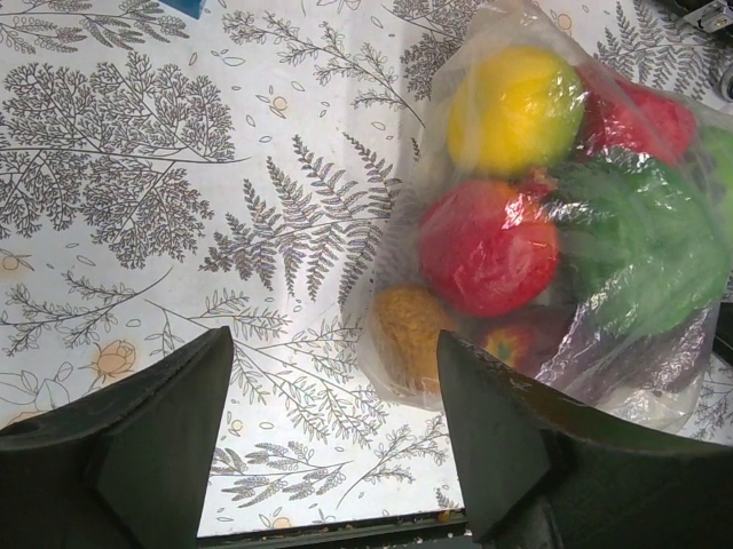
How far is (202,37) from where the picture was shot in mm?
252

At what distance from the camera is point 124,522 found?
0.242 ft

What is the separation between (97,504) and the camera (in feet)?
0.215

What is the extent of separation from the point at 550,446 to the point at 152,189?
0.233 meters

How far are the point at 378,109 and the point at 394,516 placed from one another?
0.817ft

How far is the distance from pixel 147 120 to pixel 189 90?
27 mm

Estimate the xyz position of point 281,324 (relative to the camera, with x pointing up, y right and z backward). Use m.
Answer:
(-0.028, -0.048, -0.274)

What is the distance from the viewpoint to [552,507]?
0.070 meters

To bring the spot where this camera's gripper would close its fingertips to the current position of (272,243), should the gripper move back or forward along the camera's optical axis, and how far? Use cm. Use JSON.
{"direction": "forward", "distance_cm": 12.2}

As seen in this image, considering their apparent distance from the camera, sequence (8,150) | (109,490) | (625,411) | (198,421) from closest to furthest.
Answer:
1. (109,490)
2. (198,421)
3. (8,150)
4. (625,411)

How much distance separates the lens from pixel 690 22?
0.351m

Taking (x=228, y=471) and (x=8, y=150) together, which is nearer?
(x=8, y=150)

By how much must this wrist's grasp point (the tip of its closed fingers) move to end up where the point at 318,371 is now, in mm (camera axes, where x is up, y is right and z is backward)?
(-36, -18, -135)

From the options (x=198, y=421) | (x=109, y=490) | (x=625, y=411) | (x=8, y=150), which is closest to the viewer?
(x=109, y=490)

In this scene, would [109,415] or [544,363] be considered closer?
[109,415]

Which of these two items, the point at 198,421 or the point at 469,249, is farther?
the point at 469,249

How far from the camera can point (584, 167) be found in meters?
0.245

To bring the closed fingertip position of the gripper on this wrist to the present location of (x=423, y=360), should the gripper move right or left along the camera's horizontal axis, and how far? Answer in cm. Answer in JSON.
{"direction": "right", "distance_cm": 3.7}

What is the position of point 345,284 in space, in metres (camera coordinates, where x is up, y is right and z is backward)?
(-0.006, -0.013, -0.287)

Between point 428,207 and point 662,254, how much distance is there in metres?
0.117

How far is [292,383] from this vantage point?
0.913ft

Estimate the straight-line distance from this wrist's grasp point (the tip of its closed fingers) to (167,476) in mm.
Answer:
66

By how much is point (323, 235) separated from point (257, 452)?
0.422 ft

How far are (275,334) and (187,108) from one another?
0.425 feet

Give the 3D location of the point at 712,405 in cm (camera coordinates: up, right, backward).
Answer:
(-10.4, 27.5, -40.1)

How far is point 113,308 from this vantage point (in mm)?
243

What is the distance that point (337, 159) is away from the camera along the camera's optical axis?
0.281 metres
